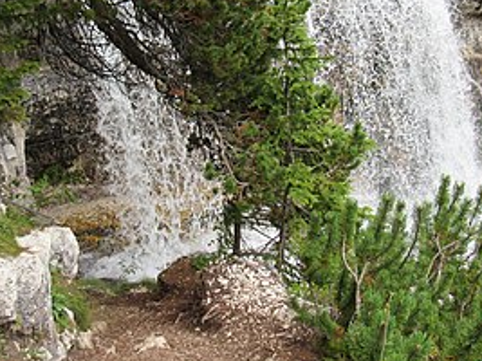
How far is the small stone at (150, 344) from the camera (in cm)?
466.8
